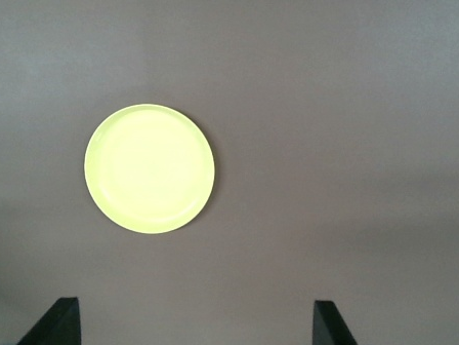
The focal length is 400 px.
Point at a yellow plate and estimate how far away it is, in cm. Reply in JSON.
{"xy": [151, 167], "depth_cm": 56.5}
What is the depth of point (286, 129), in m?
0.553
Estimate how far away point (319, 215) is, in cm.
56.8
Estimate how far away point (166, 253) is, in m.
0.588
